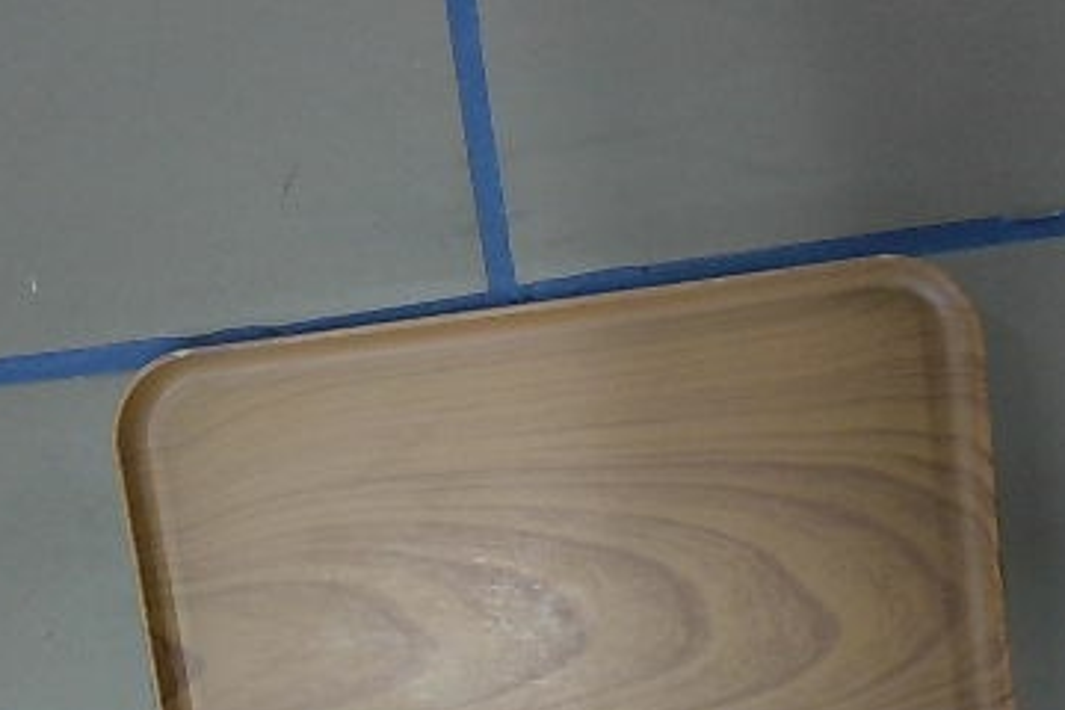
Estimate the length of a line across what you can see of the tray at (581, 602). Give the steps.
Real size ≈ 30.7 cm
Edges: (155, 658), (994, 554)
Apparent size = √((994 − 155)² + (658 − 554)²) = 845 px
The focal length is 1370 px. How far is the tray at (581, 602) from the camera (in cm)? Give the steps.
Depth = focal length × real size / apparent size = 1370 × 30.7 / 845 = 49.8 cm
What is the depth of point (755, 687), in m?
0.500
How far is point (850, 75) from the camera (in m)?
0.471
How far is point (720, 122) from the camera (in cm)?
47.5
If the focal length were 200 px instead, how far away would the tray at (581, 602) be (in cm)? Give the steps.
Depth = focal length × real size / apparent size = 200 × 30.7 / 845 = 7.3 cm
